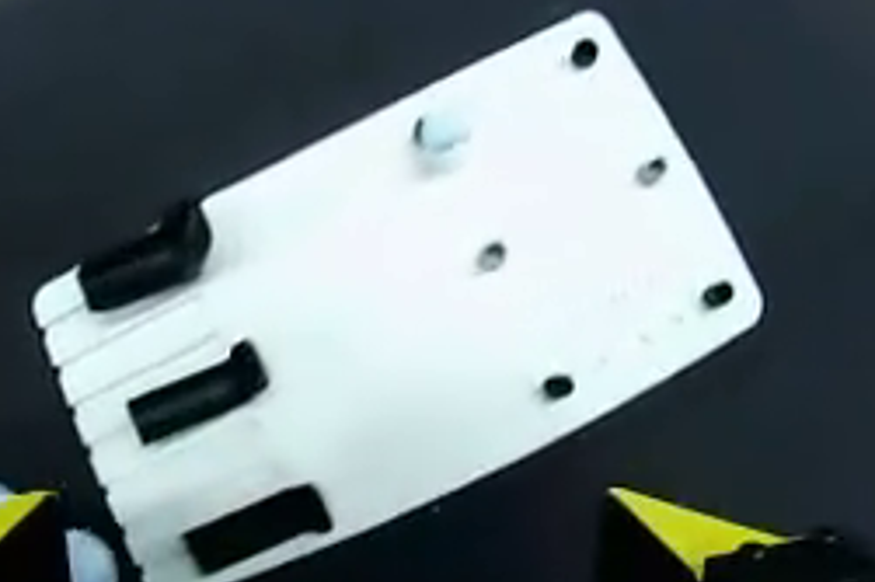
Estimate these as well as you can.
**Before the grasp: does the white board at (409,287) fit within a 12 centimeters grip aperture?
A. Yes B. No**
B.

